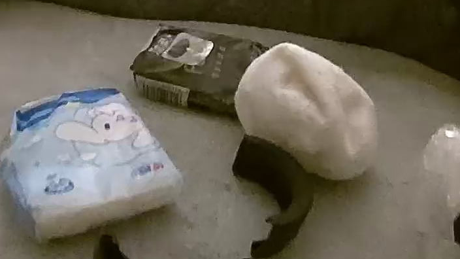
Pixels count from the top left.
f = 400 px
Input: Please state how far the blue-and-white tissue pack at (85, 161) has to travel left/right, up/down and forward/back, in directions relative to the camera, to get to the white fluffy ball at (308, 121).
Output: 0.085 m to the right, 0.016 m up, 0.003 m forward.
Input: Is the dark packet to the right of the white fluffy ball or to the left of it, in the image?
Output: Left.
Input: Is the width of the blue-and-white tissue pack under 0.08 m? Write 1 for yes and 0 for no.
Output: 1
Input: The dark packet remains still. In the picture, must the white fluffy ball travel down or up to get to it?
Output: Up.
